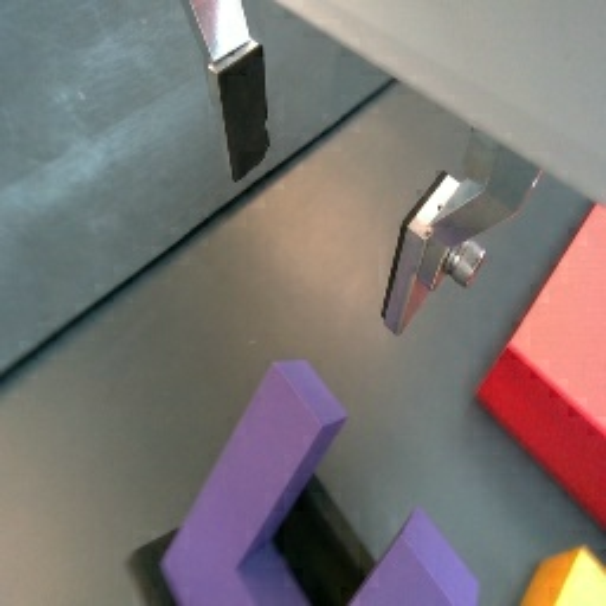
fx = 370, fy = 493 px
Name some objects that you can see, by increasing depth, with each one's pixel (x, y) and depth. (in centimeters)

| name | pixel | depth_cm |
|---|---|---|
| purple U-shaped block | [223, 552] | 16.3 |
| black base | [327, 559] | 17.5 |
| red block | [548, 387] | 20.2 |

